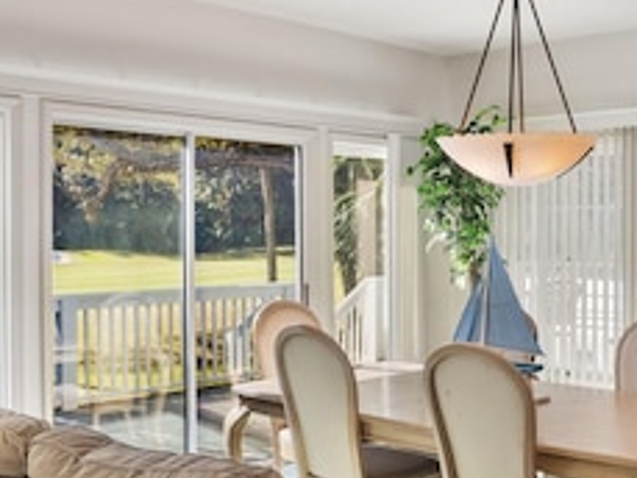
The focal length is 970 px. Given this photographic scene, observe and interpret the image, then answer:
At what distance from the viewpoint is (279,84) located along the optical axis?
5.44 metres

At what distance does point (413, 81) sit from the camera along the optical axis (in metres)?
6.30

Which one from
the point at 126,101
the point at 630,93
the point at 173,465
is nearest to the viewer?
the point at 173,465

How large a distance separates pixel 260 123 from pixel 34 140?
132cm

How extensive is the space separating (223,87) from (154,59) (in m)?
0.43

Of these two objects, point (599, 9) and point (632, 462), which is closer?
point (632, 462)

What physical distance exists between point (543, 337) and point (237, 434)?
258cm

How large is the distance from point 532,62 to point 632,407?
3131 mm

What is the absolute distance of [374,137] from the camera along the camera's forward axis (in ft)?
19.8

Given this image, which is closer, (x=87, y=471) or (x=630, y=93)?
(x=87, y=471)

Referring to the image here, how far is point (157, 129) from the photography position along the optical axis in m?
4.91

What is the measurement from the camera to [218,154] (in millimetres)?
5246

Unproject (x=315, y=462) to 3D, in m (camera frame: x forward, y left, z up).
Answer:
(3.68, 0.01, -0.85)

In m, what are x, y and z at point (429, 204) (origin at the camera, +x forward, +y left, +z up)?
(6.05, -0.71, 0.22)

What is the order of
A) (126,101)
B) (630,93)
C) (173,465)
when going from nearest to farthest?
(173,465) → (126,101) → (630,93)

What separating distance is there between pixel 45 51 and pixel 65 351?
1.39m

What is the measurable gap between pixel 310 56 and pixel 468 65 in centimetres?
132

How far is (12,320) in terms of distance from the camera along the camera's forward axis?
14.3 feet

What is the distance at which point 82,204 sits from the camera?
4690 mm

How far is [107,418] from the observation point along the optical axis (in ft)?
15.9

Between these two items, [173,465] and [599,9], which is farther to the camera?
[599,9]

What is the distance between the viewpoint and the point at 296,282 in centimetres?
561

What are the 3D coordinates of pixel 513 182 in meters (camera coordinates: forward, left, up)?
(3.61, -0.74, 0.21)
